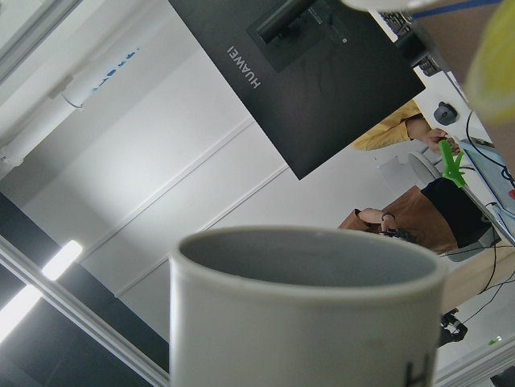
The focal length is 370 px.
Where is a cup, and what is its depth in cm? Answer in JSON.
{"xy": [310, 314], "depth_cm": 8.7}
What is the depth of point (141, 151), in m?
2.708
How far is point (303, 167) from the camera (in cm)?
79.3
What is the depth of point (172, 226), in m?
2.891
